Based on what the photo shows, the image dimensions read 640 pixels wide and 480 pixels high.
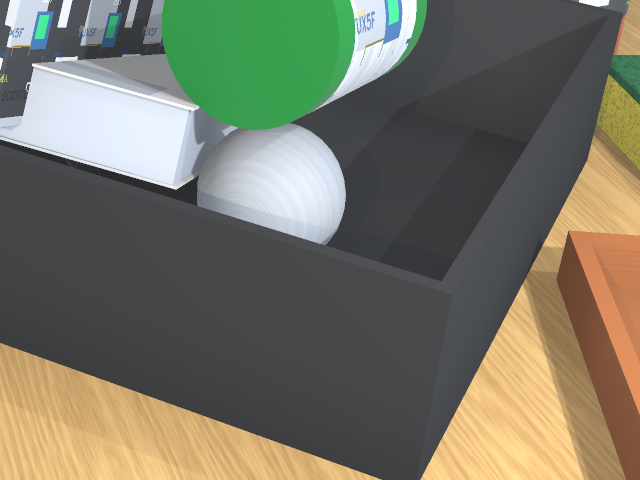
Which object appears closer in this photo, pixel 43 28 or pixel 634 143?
pixel 43 28

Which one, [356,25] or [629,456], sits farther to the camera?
[356,25]

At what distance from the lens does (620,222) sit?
565 millimetres

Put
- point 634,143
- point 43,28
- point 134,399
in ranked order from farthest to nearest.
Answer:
point 634,143
point 43,28
point 134,399

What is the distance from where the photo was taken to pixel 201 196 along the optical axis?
1.566ft

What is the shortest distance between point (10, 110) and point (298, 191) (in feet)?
0.349

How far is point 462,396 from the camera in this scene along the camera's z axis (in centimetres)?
44.4

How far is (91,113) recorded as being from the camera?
460 millimetres

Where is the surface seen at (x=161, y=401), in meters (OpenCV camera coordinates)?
(-0.053, 0.054, 0.427)

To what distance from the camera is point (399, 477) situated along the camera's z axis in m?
0.403

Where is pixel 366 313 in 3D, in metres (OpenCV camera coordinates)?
(0.014, 0.022, 0.378)

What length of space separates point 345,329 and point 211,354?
0.165ft

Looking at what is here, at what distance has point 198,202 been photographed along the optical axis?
0.482 meters

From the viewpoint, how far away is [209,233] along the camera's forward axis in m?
0.387

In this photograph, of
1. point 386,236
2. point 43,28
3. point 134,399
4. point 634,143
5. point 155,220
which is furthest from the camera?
point 634,143

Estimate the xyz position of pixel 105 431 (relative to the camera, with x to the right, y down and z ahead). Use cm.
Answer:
(-6.9, 6.1, 41.1)

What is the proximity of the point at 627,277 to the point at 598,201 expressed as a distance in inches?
2.99

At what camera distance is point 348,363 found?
1.278ft

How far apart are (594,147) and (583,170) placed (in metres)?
0.027

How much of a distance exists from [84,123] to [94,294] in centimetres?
7.5

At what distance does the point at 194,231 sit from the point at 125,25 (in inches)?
6.10

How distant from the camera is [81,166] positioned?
0.533 metres
